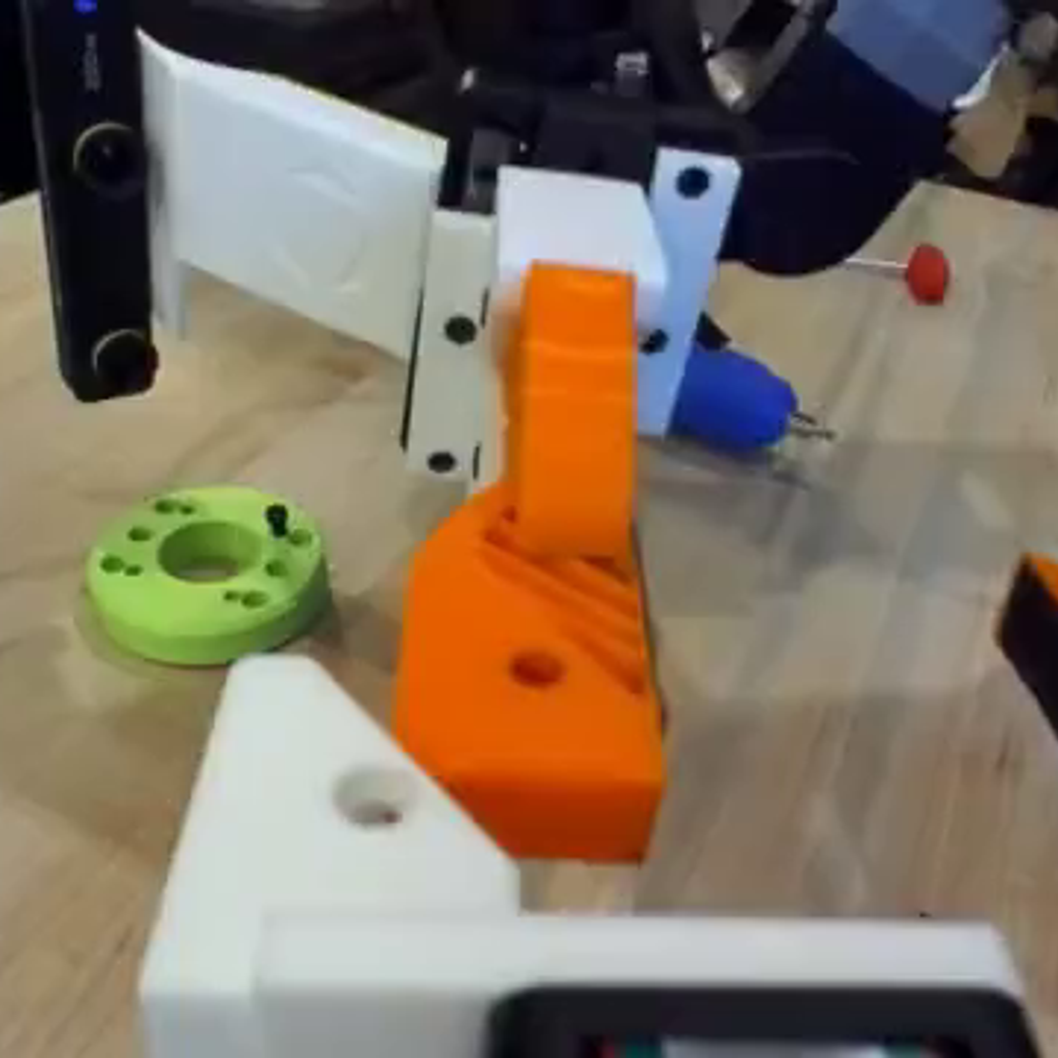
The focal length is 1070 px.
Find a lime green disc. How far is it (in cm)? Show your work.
Position in the image: (210, 577)
Endpoints: (86, 576), (327, 576)
Apparent size = 327 − 86 = 241 px
Physical size ≈ 8.7 cm
Depth = focal length × physical size / apparent size = 1070 × 8.7 / 241 = 38.6 cm
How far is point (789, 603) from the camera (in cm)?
44.5
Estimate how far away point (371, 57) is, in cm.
72.6
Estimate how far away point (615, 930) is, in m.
0.104
